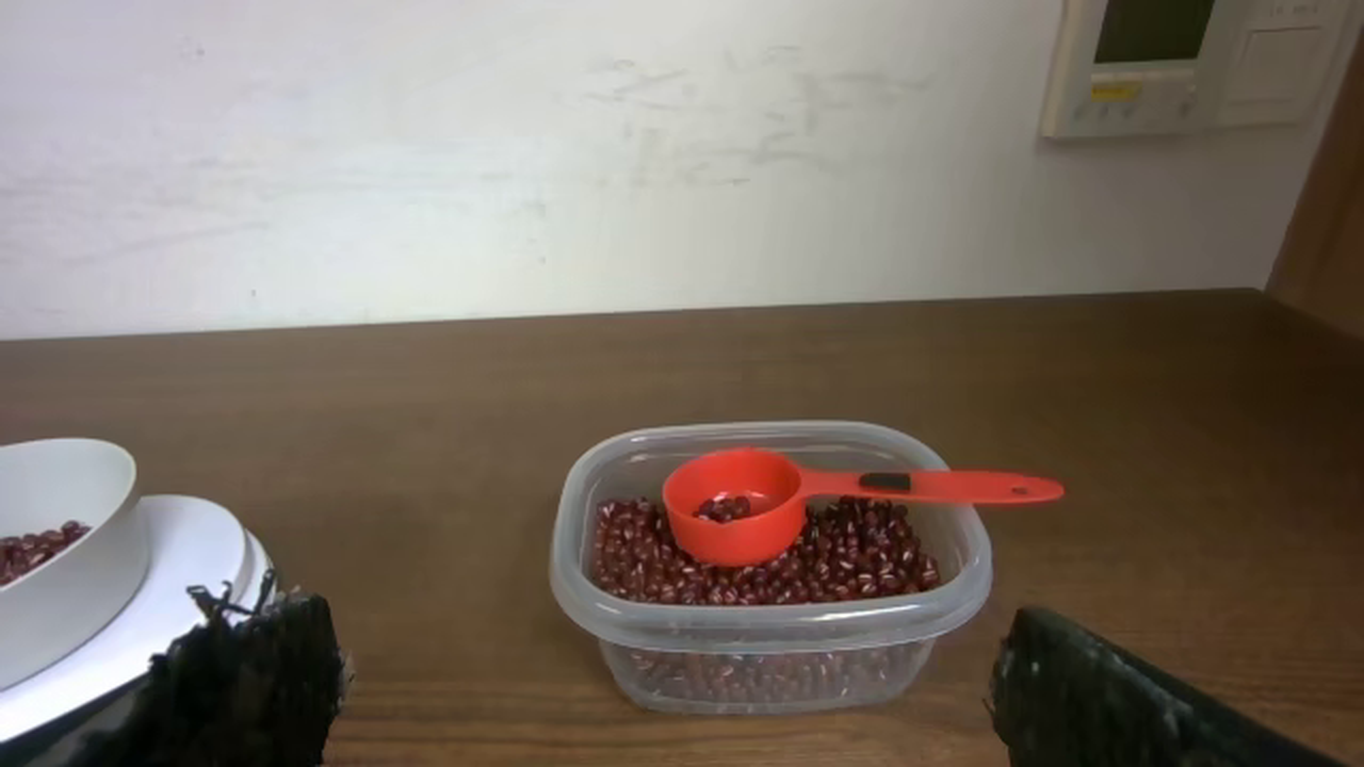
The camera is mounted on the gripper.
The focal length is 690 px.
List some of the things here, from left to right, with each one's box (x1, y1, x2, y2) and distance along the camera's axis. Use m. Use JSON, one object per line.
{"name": "white bowl", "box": [0, 439, 149, 690], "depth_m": 0.244}
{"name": "white kitchen scale", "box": [0, 496, 273, 744], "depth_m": 0.312}
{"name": "clear plastic container", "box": [550, 422, 991, 714], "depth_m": 0.247}
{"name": "red measuring scoop", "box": [663, 447, 1063, 567], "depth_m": 0.300}
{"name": "white wall control panel", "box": [1042, 0, 1351, 138], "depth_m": 0.536}

